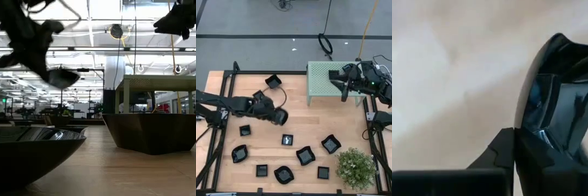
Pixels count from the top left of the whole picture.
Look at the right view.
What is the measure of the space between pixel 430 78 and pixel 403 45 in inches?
1.87

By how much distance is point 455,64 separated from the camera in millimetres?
214

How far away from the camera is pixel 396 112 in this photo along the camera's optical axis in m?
0.190

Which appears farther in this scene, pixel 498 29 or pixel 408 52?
pixel 498 29

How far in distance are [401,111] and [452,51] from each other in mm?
90

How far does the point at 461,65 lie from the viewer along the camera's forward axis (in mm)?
216

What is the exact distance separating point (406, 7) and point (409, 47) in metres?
0.047

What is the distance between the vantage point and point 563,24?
268mm

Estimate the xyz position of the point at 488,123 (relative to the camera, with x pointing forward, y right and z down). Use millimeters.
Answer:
(216, -2, 32)

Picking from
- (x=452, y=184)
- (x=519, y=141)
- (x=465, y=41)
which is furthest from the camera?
(x=465, y=41)

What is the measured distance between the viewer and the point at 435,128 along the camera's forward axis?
0.652ft

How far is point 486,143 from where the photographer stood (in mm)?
213

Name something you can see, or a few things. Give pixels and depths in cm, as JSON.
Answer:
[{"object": "held plate", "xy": [564, 98], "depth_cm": 11.7}]

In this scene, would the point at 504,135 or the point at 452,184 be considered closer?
the point at 452,184

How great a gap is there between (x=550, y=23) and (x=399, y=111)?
23.6cm

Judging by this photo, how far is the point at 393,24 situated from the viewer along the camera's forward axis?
20.0 cm

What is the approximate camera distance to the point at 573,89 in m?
0.117

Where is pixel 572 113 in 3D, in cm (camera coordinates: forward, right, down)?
(12.3, 5.8, 1.1)
